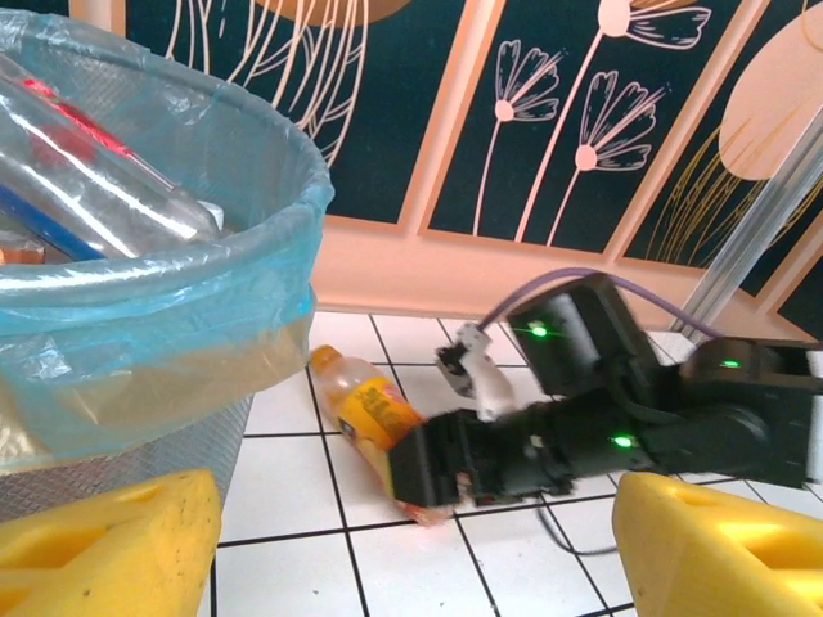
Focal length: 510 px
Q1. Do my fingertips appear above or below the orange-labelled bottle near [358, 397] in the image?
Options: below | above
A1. below

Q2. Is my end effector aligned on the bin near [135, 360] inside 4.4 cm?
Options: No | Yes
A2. No

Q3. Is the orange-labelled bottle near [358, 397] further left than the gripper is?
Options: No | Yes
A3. Yes

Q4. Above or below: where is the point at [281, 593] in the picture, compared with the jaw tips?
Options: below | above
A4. below

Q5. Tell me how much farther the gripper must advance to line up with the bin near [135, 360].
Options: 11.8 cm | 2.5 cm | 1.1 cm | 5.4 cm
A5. 5.4 cm

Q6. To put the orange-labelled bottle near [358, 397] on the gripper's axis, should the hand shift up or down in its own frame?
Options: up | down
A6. down

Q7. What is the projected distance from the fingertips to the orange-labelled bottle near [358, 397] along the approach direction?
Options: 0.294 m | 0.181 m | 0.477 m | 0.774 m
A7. 0.294 m

